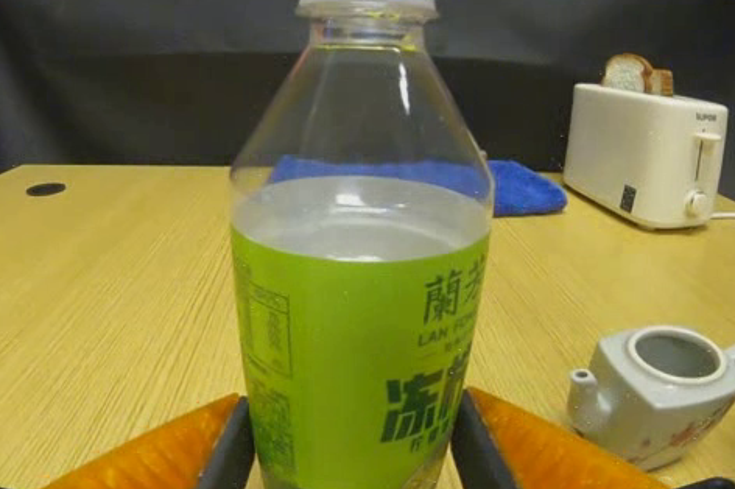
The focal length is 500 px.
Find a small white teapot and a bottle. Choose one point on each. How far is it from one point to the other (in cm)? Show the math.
Small white teapot: pixel (656, 388), depth ≈ 14.1 cm
Bottle: pixel (358, 170), depth ≈ 9.3 cm
Difference in the image plane ≈ 13.5 cm
Depth difference = 14.1 - 9.3 = 4.8 cm
Distance = √(difference in the image plane² + depth difference²) = √(13.5² + 4.8²) = 14.3 cm
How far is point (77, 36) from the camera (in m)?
0.616
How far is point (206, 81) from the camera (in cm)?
64.2
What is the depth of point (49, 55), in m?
0.623
